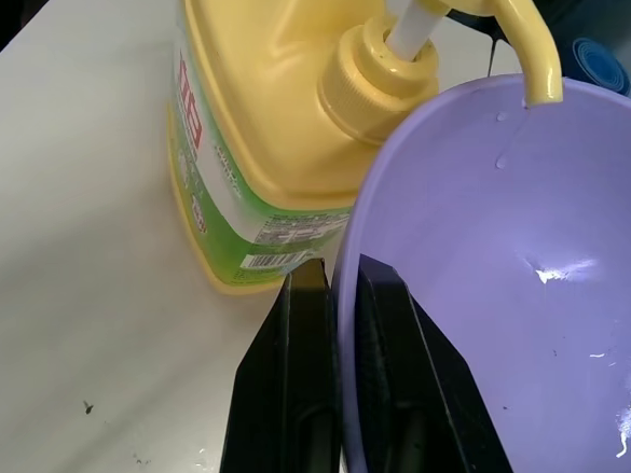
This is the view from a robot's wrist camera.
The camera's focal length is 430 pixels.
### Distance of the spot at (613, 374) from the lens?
around 13.7 centimeters

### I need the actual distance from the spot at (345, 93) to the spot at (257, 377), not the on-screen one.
around 9.4 centimeters

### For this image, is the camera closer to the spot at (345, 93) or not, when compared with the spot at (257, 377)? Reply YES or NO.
NO

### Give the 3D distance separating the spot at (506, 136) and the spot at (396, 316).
around 8.2 centimeters

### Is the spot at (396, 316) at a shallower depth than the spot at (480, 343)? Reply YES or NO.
YES

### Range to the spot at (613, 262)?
around 14.1 centimeters

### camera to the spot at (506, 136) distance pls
around 12.4 centimeters

